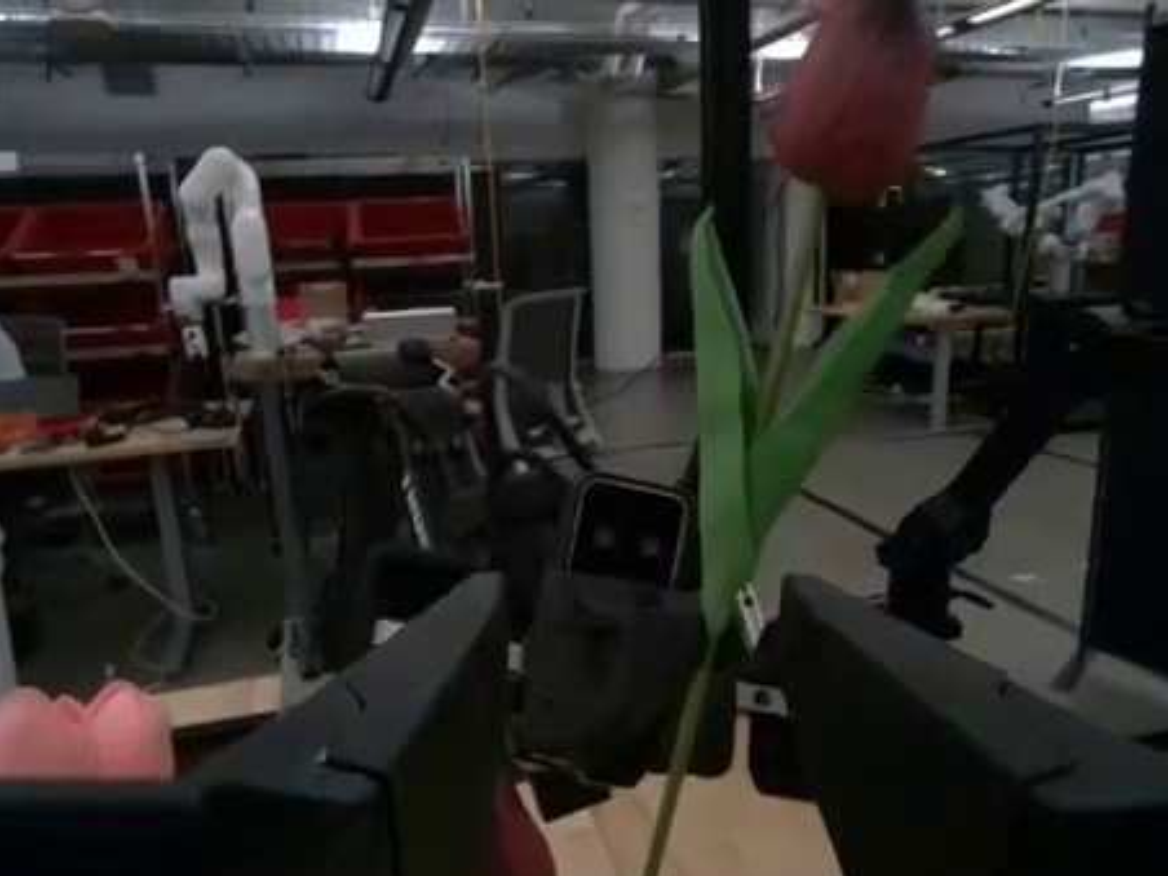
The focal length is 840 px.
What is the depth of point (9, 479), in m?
2.522
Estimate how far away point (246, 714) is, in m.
0.808
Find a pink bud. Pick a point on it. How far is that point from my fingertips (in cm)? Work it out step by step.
Where the fingertips would meet: pixel (656, 619), depth ~ 11.0 cm
Pink bud: pixel (856, 94), depth ~ 18.7 cm
Forward = object depth - fingertip depth = 18.7 - 11.0 = 7.7 cm
Right of the fingertips ~ 5.2 cm
Down from the fingertips ~ -10.4 cm
Total distance = sqrt(forward**2 + right**2 + down**2) = sqrt(7.7**2 + 5.2**2 + (-10.4)**2) = 13.9 cm
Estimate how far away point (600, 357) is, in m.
5.792
